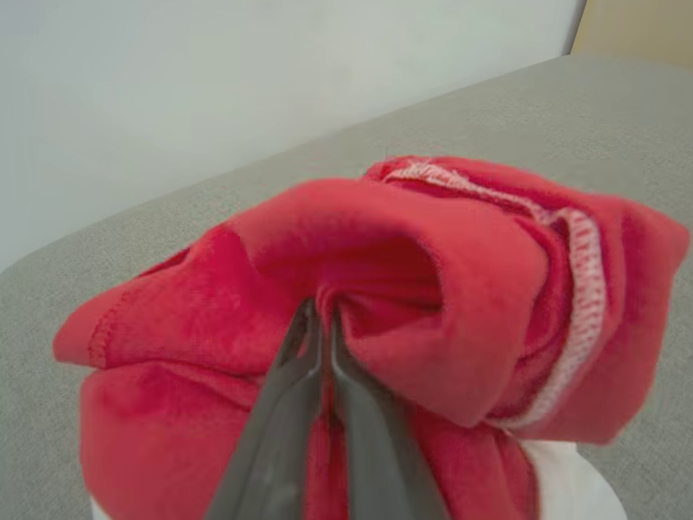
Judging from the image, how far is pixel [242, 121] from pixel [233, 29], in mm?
Approx. 102 millimetres
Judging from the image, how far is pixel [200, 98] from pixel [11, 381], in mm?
Approx. 355 millimetres
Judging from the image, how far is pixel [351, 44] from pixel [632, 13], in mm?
Approx. 519 millimetres
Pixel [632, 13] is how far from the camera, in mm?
Approx. 654 millimetres
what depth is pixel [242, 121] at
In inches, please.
Approx. 19.2 inches
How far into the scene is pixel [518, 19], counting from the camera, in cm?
Approx. 73.0 centimetres
